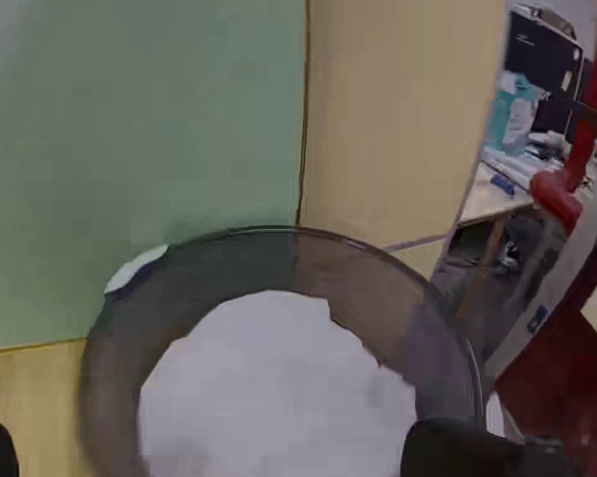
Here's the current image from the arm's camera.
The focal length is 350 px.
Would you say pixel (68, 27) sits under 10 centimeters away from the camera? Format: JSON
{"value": false}
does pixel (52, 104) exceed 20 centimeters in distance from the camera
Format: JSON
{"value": true}
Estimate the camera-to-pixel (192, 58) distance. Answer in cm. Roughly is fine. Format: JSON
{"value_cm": 30}
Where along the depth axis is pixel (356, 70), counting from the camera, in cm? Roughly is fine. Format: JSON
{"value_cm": 41}
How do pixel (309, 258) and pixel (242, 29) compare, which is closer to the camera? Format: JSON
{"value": "pixel (242, 29)"}
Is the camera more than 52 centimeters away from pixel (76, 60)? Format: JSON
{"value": false}
